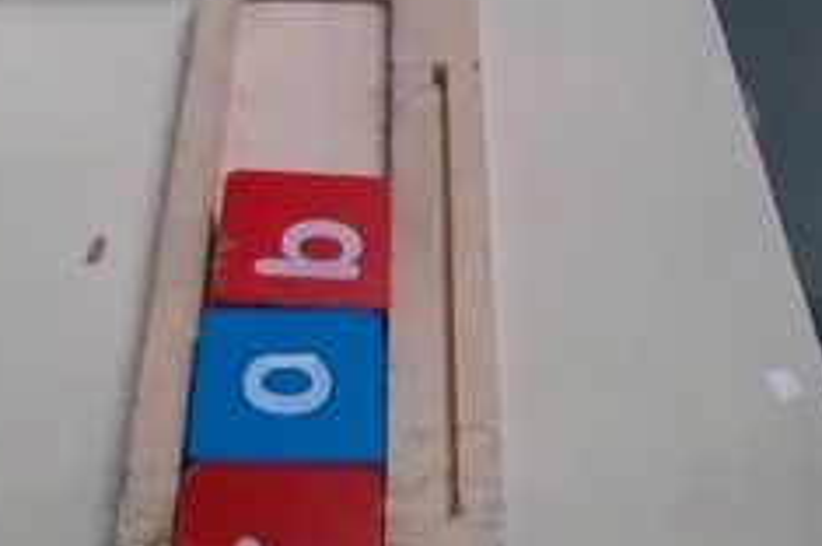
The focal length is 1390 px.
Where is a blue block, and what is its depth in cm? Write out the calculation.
Position in the image: (288, 383)
Endpoints: (192, 383), (381, 390)
Apparent span = sqrt((381 - 192)**2 + (390 - 383)**2) = 189 px
Physical span ~ 3.1 cm
Distance from the camera = focal length * physical span / apparent span = 1390 * 3.1 / 189 = 22.8 cm
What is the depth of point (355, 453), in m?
0.220
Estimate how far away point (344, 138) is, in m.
0.276
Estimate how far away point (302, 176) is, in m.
0.259
